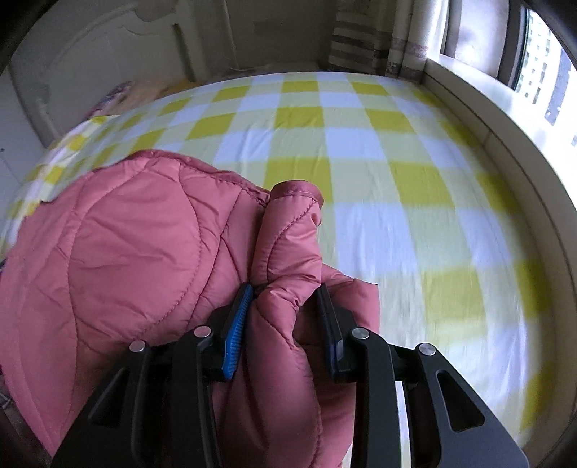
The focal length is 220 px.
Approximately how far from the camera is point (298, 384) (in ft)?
0.232

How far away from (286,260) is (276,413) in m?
0.071

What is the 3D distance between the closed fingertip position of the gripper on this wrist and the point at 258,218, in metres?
0.055

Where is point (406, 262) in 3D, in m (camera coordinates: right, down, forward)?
(0.078, 0.016, 0.135)

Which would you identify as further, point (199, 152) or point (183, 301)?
point (199, 152)

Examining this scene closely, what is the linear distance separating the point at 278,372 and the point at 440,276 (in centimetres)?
12.1

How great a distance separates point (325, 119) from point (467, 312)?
0.236 meters

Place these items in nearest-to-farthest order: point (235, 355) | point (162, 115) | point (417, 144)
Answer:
1. point (235, 355)
2. point (417, 144)
3. point (162, 115)

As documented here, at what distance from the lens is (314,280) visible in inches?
4.22

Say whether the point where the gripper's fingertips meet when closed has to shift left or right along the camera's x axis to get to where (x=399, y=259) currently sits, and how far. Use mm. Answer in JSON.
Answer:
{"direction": "right", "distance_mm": 72}

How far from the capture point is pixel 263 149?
0.674ft

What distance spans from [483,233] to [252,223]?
0.619 ft

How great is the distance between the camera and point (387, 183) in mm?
172

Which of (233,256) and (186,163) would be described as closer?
(233,256)

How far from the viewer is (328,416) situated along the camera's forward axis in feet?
0.225

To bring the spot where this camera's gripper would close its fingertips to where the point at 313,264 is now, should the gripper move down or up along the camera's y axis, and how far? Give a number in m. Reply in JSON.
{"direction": "up", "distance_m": 0.023}

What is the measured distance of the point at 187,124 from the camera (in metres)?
0.256

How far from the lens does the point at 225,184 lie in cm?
15.4

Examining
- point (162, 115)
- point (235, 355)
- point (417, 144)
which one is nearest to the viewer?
point (235, 355)

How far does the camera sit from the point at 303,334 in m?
0.092

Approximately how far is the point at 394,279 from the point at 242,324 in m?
0.096

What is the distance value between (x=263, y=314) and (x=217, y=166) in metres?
0.158

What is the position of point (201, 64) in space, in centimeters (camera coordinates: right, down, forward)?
(-46.9, -90.8, 84.4)

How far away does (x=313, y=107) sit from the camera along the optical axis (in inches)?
9.80

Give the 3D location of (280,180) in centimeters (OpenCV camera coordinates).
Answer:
(-0.8, -4.7, 18.1)

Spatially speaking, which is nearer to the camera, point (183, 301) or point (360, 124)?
point (183, 301)

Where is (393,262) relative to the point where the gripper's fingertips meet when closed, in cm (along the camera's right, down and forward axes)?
(6.7, -2.0, 0.7)
